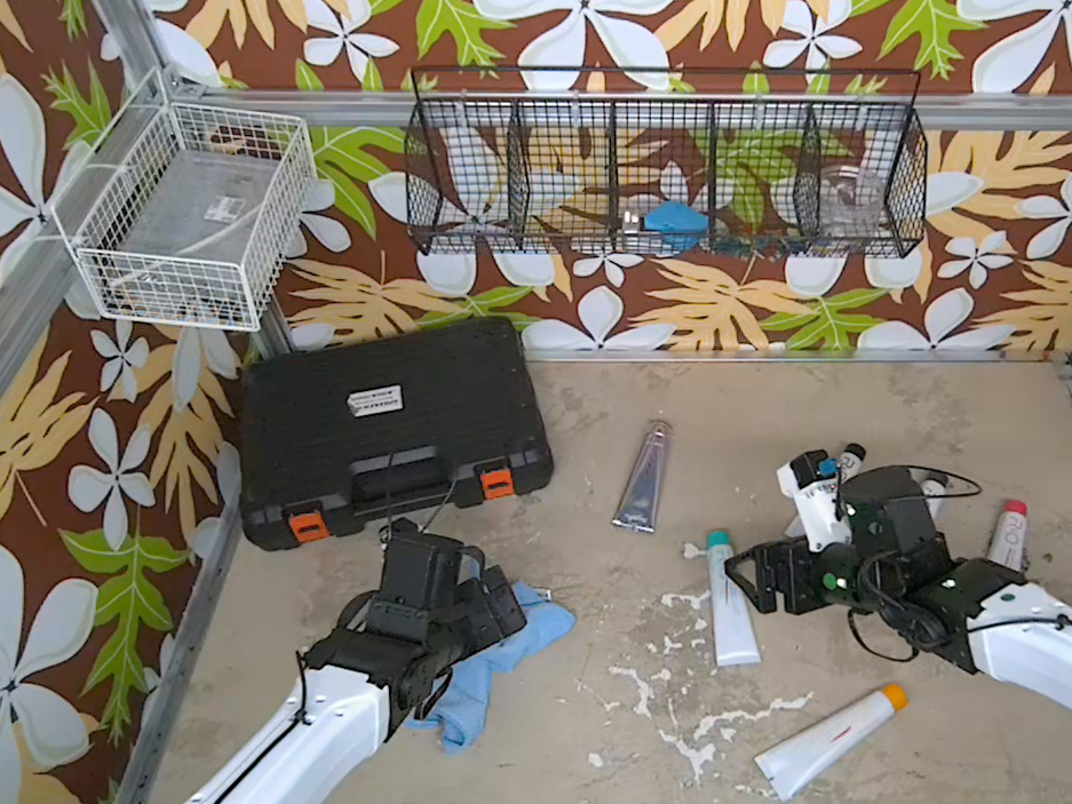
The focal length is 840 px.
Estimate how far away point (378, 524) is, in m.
1.043
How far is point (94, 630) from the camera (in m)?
0.835
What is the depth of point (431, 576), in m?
0.690
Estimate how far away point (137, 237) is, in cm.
83.7
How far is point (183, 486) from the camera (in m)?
1.012
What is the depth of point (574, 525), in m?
1.051
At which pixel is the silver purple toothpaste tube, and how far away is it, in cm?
(636, 511), 105.7 cm
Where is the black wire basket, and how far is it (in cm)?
(589, 160), 100.4 cm
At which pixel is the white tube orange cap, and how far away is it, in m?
(789, 761), 0.857 m
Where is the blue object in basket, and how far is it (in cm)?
(682, 224), 96.0 cm
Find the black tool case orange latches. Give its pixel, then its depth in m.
(367, 428), 1.044 m
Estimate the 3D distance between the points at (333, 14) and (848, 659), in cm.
89.3
